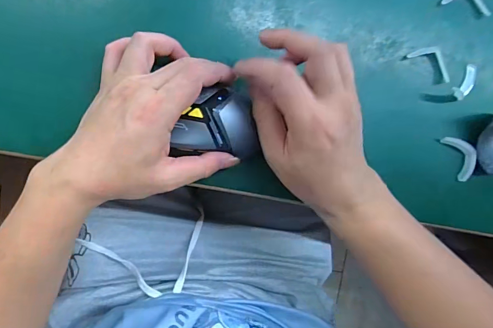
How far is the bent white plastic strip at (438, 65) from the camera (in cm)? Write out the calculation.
Endpoints: (403, 60), (444, 60)
Physical size ≈ 3.8 cm
Size in pixels = 444 − 403 = 41 px
Focal length ≈ 350 px
Distance = focal length × physical size ÷ size in pixels = 350 × 3.8 ÷ 41 = 32.4 cm
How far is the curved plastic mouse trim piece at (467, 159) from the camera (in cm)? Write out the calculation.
Endpoints: (446, 136), (467, 181)
Physical size ≈ 4.7 cm
Size in pixels = √((467 − 446)² + (181 − 136)²) = 50 px
Distance = focal length × physical size ÷ size in pixels = 350 × 4.7 ÷ 50 = 32.9 cm
